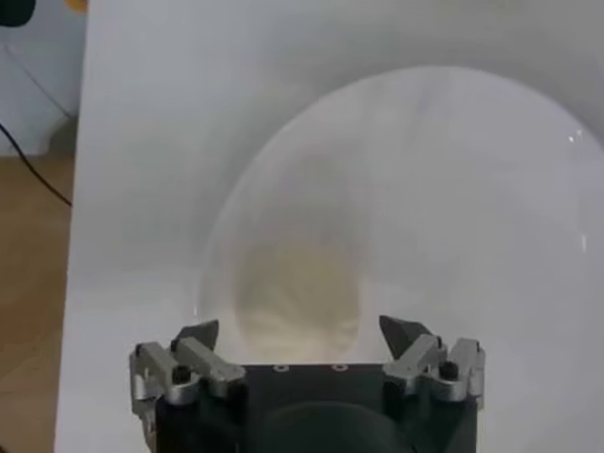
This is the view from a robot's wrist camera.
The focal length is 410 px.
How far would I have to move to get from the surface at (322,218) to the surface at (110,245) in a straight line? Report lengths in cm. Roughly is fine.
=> Roughly 13 cm.
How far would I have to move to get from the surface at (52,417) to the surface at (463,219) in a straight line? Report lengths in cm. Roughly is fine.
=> Roughly 110 cm.
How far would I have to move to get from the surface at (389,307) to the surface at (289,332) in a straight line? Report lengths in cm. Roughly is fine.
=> Roughly 7 cm.
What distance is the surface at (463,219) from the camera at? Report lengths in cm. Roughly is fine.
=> 28 cm.
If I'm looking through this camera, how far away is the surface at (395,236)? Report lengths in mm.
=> 275 mm.
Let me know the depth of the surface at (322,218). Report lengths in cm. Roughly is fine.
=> Estimated at 26 cm.
